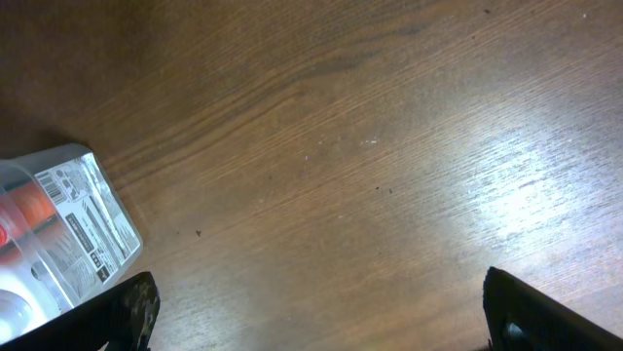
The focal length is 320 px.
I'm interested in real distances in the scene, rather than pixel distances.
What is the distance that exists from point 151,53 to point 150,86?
0.082 ft

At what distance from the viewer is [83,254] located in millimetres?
211

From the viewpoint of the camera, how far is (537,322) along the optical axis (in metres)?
0.069

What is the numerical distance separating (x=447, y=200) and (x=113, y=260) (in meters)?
0.269

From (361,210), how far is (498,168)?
4.63 inches

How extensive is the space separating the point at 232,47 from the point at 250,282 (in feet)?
0.697

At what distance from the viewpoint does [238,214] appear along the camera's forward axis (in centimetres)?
28.3

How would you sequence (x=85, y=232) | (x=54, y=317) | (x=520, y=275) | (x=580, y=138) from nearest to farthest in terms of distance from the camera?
(x=54, y=317) → (x=85, y=232) → (x=580, y=138) → (x=520, y=275)

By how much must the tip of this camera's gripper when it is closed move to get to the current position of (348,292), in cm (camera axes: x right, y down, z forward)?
(3.9, 8.0, 21.2)

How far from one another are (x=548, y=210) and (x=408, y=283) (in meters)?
0.137

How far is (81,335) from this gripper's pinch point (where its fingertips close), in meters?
0.056

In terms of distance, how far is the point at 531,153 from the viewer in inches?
9.97

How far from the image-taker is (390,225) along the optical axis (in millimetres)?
280

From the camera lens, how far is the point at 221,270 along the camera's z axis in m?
0.304

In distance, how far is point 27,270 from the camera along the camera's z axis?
0.194 metres

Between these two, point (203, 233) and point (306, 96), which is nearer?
point (306, 96)

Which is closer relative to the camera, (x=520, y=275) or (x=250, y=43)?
(x=250, y=43)

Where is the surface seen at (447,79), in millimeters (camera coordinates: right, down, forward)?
(105, -71, 237)

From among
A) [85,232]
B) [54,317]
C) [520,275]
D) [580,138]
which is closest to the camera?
[54,317]

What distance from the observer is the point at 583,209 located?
10.53 inches

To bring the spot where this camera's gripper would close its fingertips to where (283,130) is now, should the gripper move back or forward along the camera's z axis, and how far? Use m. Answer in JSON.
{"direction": "forward", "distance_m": 0.161}

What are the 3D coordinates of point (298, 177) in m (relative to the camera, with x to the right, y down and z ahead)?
(-0.009, 0.003, 0.269)

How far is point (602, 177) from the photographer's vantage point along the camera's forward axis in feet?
0.845

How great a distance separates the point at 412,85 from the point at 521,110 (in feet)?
0.288

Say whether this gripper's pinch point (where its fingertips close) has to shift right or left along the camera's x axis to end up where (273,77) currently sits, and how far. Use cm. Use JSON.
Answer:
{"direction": "left", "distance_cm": 2.7}

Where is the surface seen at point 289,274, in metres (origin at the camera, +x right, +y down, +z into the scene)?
(-0.018, 0.096, 0.302)
